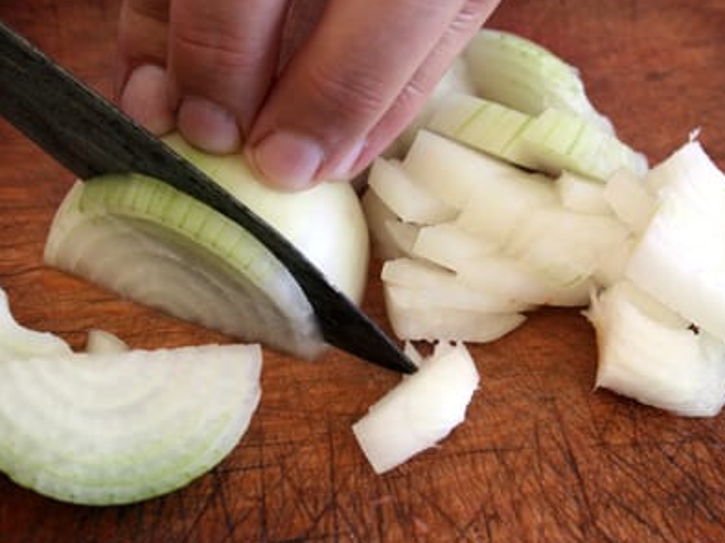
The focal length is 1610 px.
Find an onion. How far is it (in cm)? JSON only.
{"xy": [214, 249], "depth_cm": 39.1}
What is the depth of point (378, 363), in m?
0.416
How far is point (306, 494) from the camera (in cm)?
38.9
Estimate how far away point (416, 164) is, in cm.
44.2
